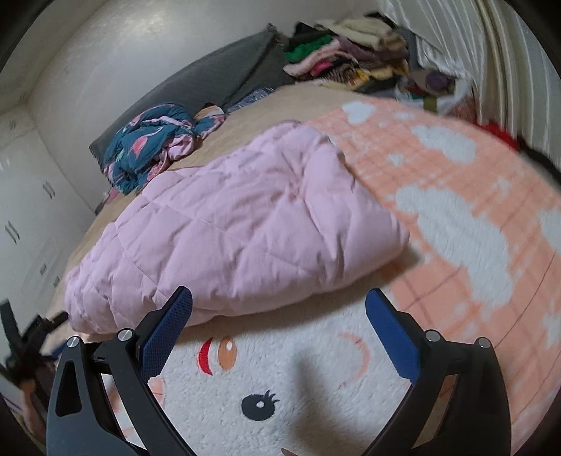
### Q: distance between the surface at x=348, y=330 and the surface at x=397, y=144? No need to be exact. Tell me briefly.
Around 33 cm, point to point.

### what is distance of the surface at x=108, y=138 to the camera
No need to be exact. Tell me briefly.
Estimated at 151 cm.

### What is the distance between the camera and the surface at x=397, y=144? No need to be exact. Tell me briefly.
About 31 cm.

